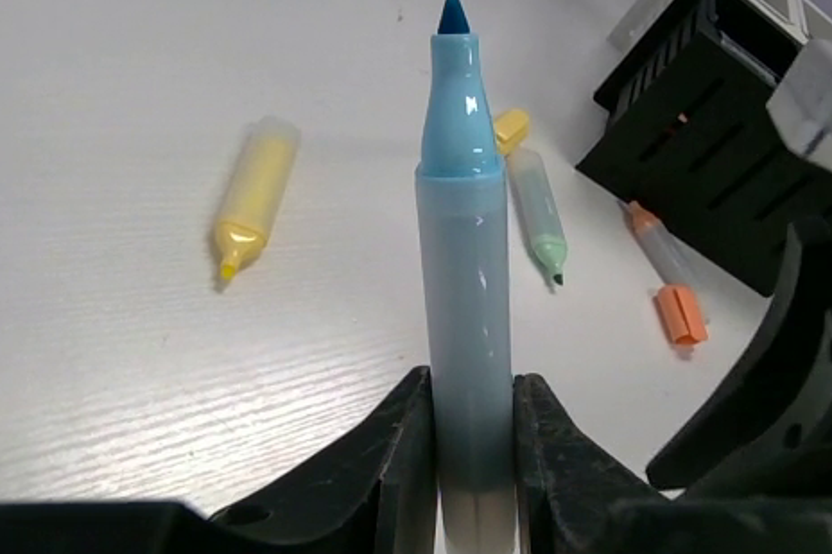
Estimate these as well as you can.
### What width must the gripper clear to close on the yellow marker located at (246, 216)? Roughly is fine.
Side to side, the width of the yellow marker located at (246, 216) is about 2cm.

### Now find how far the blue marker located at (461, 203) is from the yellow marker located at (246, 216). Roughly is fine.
The distance separating the yellow marker located at (246, 216) and the blue marker located at (461, 203) is roughly 24cm.

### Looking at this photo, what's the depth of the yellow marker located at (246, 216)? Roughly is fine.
The z-distance from the camera to the yellow marker located at (246, 216) is 32cm.

